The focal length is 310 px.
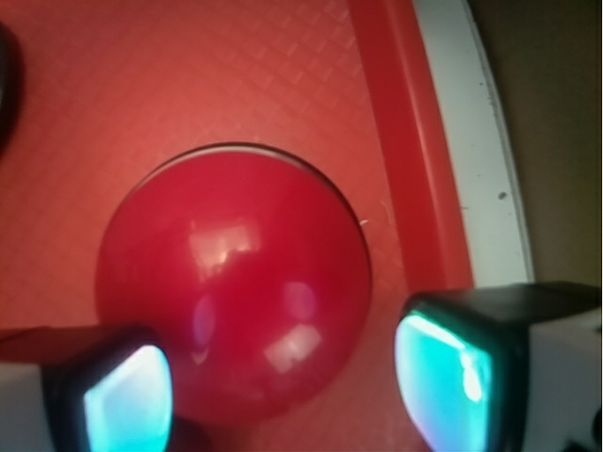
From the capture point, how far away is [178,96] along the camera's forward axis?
11.2 cm

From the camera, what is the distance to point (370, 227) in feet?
0.38

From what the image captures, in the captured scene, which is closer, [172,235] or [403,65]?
[172,235]

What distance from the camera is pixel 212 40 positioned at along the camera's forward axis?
0.373 ft

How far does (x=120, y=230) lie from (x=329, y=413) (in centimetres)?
9.8

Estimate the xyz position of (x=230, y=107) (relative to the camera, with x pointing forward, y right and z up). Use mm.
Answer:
(113, -21, 45)

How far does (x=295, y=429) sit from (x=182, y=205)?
0.09 metres

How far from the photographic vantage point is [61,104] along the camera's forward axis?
10.8 cm

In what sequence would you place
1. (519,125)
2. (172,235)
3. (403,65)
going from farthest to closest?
1. (519,125)
2. (403,65)
3. (172,235)

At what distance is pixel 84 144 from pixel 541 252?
187 millimetres

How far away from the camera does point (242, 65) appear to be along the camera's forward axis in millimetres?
114

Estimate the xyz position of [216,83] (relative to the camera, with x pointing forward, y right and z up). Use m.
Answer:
(0.113, -0.026, 0.054)

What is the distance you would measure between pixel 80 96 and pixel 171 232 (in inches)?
3.07

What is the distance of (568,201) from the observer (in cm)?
10.9

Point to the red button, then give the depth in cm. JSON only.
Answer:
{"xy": [236, 283], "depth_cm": 7.4}

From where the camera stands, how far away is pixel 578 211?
106mm

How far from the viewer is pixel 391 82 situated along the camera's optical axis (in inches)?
4.21

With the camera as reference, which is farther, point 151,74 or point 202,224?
point 151,74
